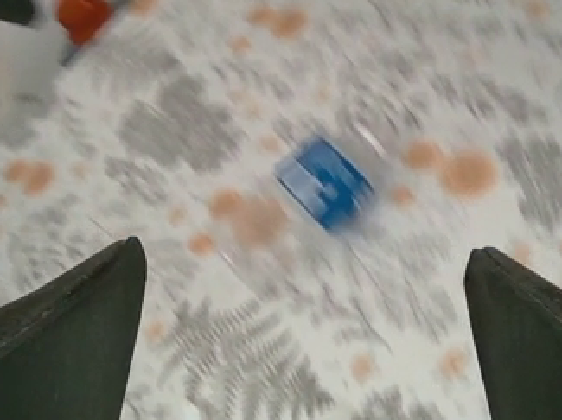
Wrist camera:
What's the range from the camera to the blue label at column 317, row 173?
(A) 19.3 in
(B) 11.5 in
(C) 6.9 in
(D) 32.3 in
(A) 19.3 in
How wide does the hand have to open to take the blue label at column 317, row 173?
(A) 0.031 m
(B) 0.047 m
(B) 0.047 m
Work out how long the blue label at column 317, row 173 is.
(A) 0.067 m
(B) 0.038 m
(A) 0.067 m
